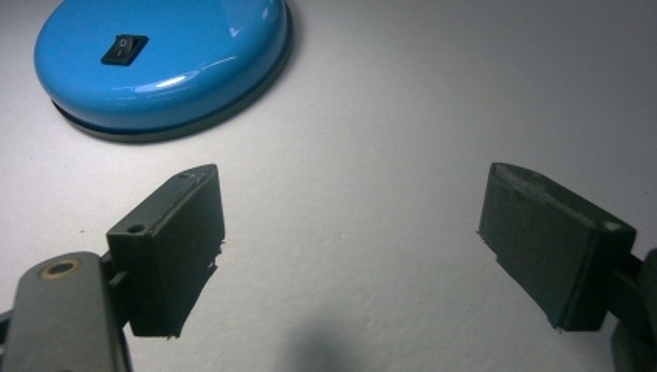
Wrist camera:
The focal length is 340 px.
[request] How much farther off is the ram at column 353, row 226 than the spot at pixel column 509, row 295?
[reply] Not visible.
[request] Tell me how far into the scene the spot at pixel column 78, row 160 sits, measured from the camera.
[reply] 163 millimetres.
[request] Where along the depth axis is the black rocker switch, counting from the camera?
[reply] 163 millimetres.
